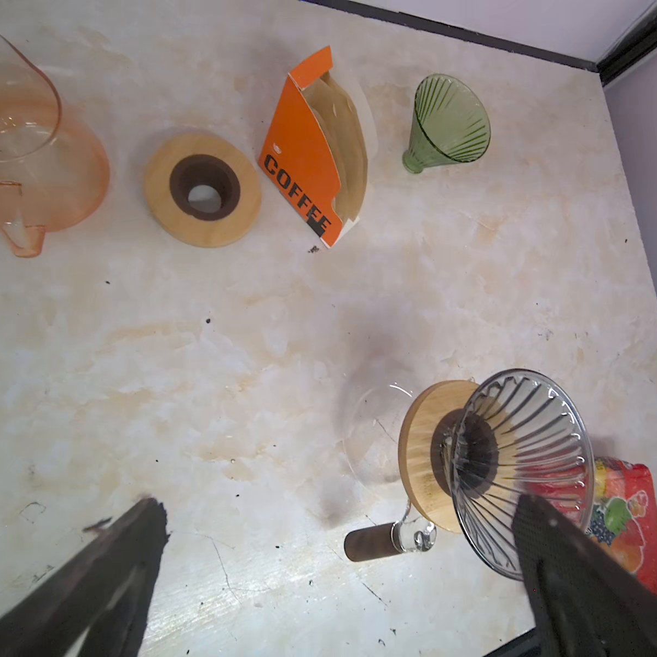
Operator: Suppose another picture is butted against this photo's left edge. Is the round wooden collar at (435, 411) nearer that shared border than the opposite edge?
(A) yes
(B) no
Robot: (B)
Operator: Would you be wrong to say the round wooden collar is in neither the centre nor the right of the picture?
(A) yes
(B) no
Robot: (A)
